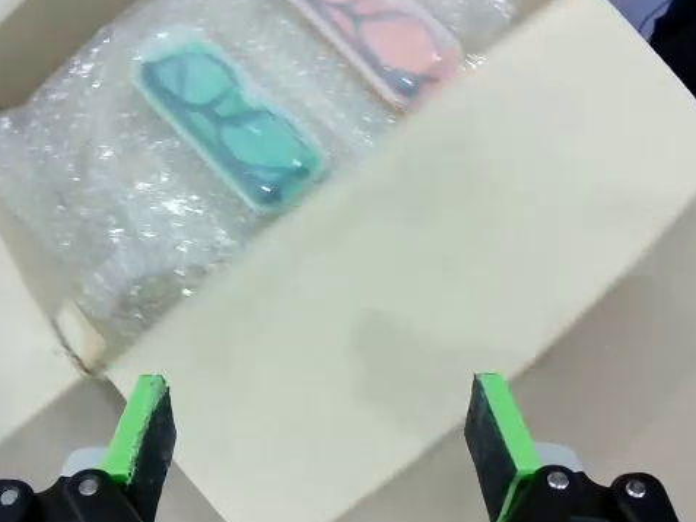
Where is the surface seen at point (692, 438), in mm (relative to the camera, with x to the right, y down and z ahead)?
(249, 126, 308)

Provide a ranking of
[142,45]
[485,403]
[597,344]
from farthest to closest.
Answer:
1. [142,45]
2. [597,344]
3. [485,403]

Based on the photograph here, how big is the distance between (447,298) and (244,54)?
0.767 feet

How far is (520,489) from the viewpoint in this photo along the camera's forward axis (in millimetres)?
98

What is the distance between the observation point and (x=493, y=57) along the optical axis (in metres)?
0.250

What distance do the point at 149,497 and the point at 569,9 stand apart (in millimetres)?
294

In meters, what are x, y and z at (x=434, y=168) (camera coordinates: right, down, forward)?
(0.041, -0.044, 0.245)

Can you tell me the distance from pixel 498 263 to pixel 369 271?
60 mm

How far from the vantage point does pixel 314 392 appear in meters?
0.238

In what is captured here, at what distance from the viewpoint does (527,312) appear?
0.235m

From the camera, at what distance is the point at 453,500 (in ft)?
1.046

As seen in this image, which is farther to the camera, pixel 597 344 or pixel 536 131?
pixel 597 344

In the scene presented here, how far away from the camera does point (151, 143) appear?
34.9cm

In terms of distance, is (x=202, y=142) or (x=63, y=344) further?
(x=202, y=142)

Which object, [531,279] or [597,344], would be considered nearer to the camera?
[531,279]

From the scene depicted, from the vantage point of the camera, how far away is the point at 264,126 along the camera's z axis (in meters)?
0.333

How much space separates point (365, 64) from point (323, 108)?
4.1 centimetres

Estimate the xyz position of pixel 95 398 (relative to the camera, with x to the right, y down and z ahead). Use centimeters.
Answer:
(-18.3, 10.1, 34.5)

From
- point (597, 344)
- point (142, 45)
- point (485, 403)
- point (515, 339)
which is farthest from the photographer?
point (142, 45)

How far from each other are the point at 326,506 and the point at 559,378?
7.01 inches

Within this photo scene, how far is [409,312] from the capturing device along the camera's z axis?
0.784 feet

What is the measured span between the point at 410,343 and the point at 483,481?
0.121 metres

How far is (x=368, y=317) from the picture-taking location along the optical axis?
240 millimetres
